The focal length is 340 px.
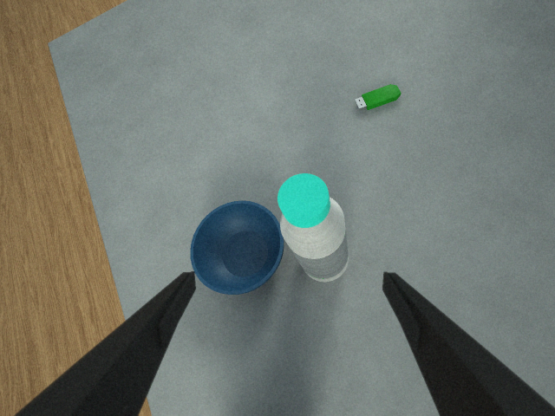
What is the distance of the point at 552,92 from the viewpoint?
342 mm

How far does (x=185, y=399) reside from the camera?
304 millimetres

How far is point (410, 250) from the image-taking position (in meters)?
0.312

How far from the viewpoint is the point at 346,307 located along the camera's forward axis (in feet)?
0.999

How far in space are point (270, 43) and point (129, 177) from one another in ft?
0.817

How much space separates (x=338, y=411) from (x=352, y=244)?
0.140 metres

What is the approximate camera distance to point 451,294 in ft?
0.952

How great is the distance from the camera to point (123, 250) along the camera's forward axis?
377 mm

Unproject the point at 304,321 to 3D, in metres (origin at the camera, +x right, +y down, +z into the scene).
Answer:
(0.025, 0.102, 0.308)

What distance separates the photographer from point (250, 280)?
0.326m

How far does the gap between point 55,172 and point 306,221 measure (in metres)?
1.726

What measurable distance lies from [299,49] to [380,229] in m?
0.259

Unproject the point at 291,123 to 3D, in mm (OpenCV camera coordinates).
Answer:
(17, -97, 395)

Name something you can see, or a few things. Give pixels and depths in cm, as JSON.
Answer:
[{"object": "bowl", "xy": [237, 248], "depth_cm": 34.5}, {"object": "plug", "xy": [378, 97], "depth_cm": 37.5}, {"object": "bottle", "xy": [313, 227], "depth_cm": 20.8}]

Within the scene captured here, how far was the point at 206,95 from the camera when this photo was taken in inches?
17.34
